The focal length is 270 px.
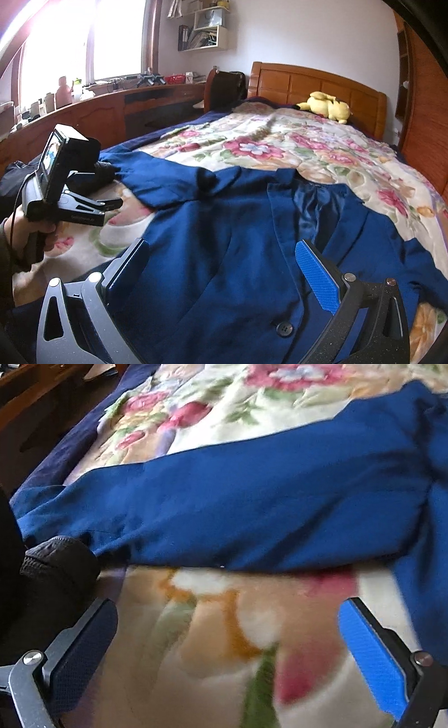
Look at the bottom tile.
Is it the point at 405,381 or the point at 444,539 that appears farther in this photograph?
the point at 405,381

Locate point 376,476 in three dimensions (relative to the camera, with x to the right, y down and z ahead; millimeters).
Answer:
(96, -43, 150)

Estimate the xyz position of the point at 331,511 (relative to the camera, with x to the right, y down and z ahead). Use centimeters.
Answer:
(6.4, -2.0, 15.5)

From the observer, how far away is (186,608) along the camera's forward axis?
0.558 feet

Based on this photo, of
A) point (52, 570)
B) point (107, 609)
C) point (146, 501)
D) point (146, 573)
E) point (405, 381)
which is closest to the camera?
point (107, 609)

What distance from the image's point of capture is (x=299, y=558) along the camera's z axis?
157 mm

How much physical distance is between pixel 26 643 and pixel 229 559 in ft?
0.45

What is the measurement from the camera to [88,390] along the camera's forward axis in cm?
100.9

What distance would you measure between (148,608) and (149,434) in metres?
0.27

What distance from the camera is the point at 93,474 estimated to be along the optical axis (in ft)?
0.94

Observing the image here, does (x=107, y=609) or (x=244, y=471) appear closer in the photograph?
(x=107, y=609)

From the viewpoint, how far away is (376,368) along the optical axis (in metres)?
0.38

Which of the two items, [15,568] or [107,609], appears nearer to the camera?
[107,609]

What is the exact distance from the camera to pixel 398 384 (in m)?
0.32

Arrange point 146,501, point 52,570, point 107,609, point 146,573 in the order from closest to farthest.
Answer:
1. point 107,609
2. point 52,570
3. point 146,573
4. point 146,501

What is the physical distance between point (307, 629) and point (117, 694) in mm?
119

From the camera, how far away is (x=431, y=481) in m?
0.14

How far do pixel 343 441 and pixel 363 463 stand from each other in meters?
0.03

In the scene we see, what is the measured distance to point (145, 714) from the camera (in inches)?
5.11

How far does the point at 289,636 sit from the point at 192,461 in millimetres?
181

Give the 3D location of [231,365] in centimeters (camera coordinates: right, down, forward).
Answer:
(1.6, -41.3, 53.2)

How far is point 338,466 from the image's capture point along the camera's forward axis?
160mm

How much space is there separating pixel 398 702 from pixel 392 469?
144mm
